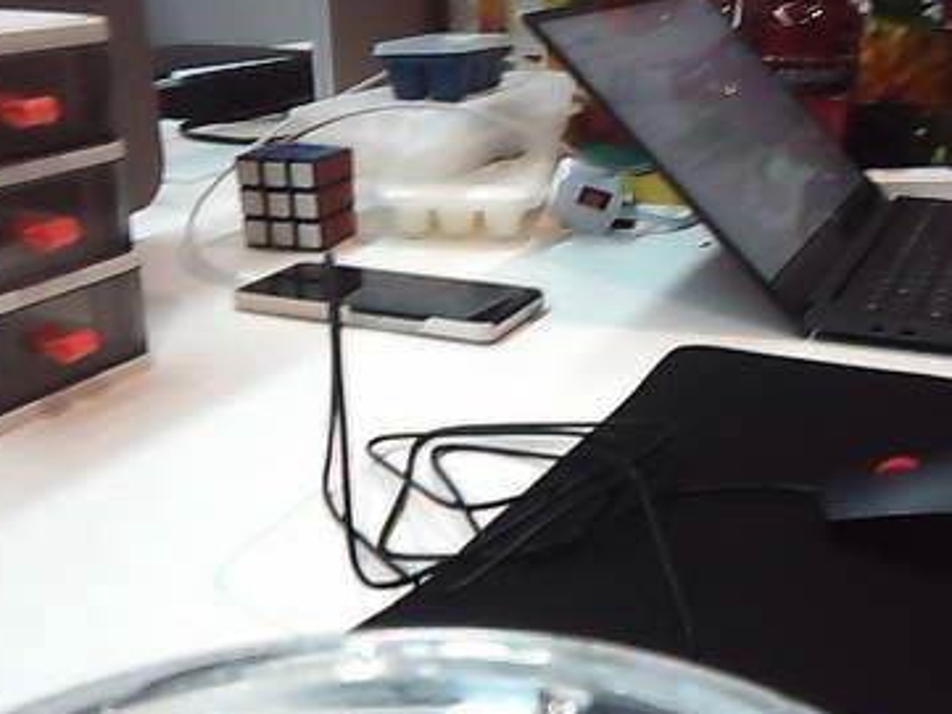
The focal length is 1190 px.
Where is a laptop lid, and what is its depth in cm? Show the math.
Position in the image: (781, 193)
Edge pixels: (614, 8), (838, 257)
Size in the image = √((838 - 614)² + (257 - 8)²) = 335 px
True size ≈ 20.0 cm
Distance from the camera = focal length × true size / size in the image = 1190 × 20.0 / 335 = 71.0 cm
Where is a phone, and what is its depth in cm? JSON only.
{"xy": [378, 299], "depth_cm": 66.8}
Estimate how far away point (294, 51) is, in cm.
149.1
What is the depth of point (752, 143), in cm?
74.0
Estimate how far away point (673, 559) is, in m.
0.403
